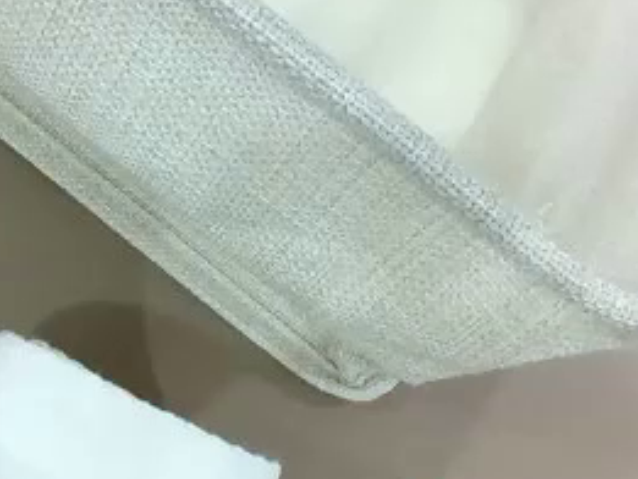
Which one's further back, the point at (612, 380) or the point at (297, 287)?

point at (612, 380)

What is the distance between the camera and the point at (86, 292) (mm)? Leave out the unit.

241

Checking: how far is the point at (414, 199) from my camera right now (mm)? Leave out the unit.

163

